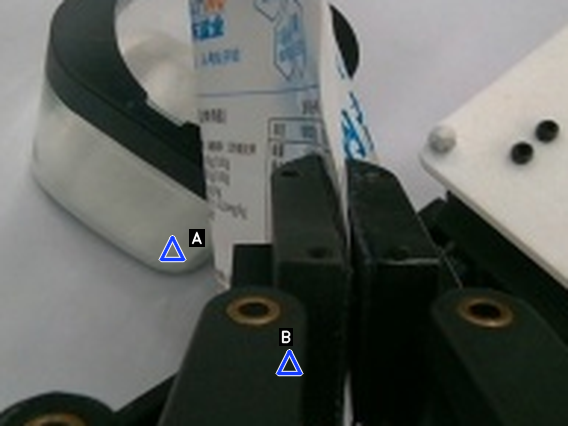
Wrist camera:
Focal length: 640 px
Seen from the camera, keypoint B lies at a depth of 6 cm.
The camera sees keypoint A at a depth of 21 cm.
